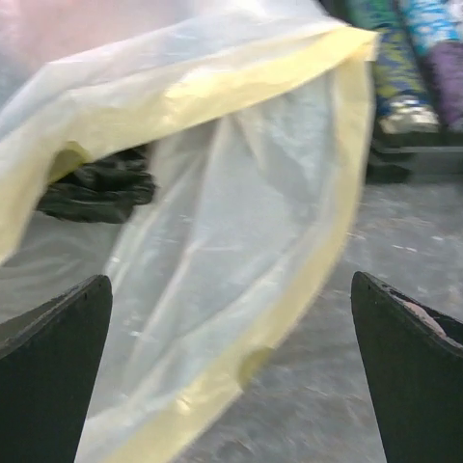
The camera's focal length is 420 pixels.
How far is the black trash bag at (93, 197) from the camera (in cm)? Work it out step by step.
Physical span ≈ 6.8 cm
Edge pixels: (46, 214), (152, 176)
Span in pixels = √((152 − 46)² + (214 − 176)²) = 113 px
Depth = focal length × physical span ÷ span in pixels = 420 × 6.8 ÷ 113 = 25.3 cm
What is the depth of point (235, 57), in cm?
25.0
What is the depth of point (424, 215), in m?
0.34
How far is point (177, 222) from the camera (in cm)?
29.9
